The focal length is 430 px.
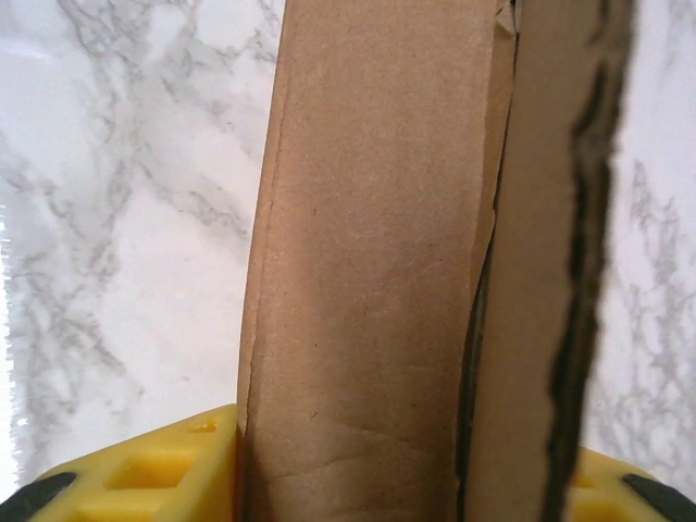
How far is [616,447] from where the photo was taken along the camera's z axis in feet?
1.15

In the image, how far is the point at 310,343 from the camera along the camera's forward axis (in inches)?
3.14

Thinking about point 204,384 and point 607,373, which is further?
point 607,373

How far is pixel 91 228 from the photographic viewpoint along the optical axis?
9.28 inches

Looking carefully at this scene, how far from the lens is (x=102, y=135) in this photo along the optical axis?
0.24m

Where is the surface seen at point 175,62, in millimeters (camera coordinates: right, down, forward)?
(-105, -123, 259)

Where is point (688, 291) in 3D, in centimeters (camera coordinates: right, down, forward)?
(32.0, 2.6, 39.8)

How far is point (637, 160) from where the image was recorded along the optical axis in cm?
39.2

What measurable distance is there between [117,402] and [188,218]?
0.11 m

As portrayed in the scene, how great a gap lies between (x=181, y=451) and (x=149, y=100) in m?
0.24

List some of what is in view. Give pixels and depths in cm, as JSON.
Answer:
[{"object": "box", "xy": [370, 273], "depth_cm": 8.0}]

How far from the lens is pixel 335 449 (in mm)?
78

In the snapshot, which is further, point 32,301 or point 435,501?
point 32,301

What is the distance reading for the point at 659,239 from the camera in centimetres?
39.2

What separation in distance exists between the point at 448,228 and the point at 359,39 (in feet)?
0.13

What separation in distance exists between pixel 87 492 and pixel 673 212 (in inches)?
19.40

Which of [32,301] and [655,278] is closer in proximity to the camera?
[32,301]

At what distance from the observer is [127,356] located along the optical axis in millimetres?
236
